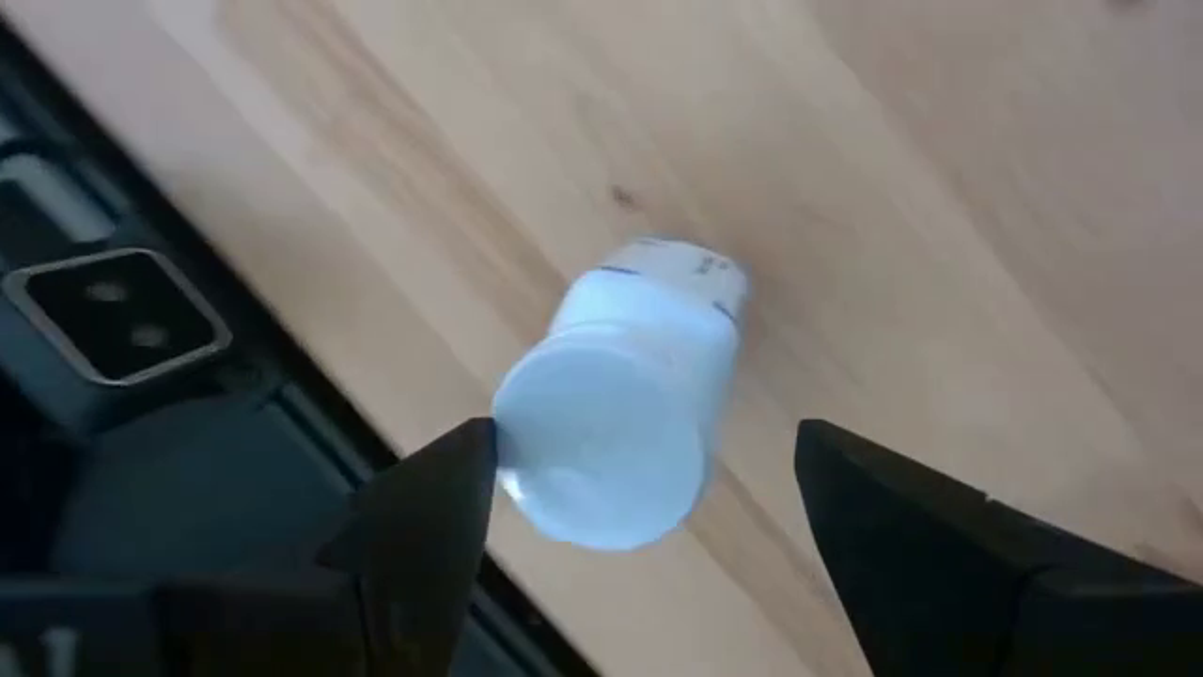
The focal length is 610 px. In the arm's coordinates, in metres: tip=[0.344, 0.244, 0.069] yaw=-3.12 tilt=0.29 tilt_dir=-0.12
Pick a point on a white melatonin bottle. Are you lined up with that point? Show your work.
White melatonin bottle: pixel (626, 407)
Where the gripper would land: (659, 442)
Gap right in the image ≈ -0.004 m
Gap up in the image ≈ 0.010 m
Image right, in the arm's axes = (cos(yaw), sin(yaw)) = (cos(-3.12), sin(-3.12)) = (-1.000, -0.022)
Image up, in the arm's axes = (-sin(yaw), cos(yaw)) = (0.022, -1.000)
Move = gap right × image right + gap up × image up = -0.004 × (-1.000, -0.022) + 0.010 × (0.022, -1.000) = (0.004, -0.010) m
New position = tip + move = (0.344, 0.244) + (0.004, -0.010) = (0.348, 0.234) m
Distance to move = √(0.004² + (-0.010)²) = 0.011 m
Lined up (within 0.02 m)? 0.011 < 0.02, so yes
